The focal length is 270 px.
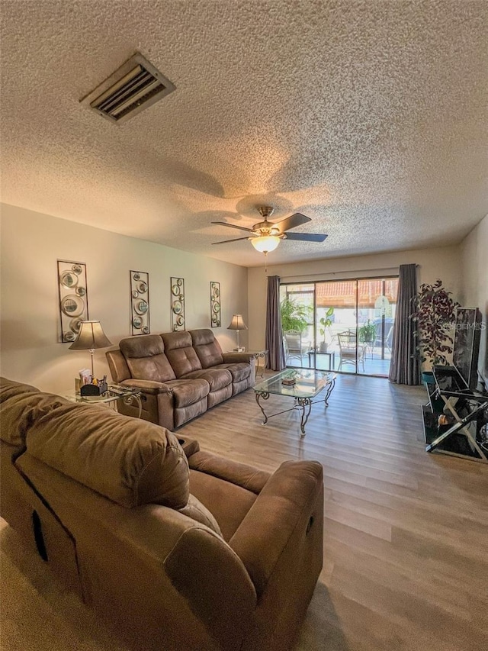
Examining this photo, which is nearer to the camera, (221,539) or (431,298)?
(221,539)

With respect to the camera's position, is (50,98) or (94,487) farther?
(50,98)

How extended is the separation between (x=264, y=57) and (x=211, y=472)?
2056mm

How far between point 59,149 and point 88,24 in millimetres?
1002

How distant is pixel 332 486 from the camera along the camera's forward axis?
7.07 feet

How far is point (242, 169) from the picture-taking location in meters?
2.03

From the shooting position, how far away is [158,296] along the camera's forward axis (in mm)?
4395

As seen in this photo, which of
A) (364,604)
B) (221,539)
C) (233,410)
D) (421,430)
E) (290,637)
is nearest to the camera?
(221,539)

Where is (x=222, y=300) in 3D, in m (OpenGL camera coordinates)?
(-0.48, 0.56, -5.92)

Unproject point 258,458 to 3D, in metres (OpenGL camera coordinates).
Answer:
(0.14, -1.28, -2.57)

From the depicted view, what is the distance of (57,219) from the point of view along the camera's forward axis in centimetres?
309

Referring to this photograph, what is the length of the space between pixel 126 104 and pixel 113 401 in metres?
2.95

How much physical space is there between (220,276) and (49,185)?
3747mm

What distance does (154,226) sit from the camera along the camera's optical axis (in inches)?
135

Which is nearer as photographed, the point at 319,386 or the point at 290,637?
the point at 290,637

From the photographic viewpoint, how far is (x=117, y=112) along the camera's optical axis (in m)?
1.44

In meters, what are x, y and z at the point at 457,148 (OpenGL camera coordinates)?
(1.45, 1.20, -1.81)

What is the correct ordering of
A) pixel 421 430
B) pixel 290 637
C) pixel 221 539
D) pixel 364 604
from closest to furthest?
1. pixel 221 539
2. pixel 290 637
3. pixel 364 604
4. pixel 421 430

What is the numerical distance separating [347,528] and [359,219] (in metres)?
3.09

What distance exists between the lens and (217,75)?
123 centimetres

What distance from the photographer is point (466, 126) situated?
159 centimetres

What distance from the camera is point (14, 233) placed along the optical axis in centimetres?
274

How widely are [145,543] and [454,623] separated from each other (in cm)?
154
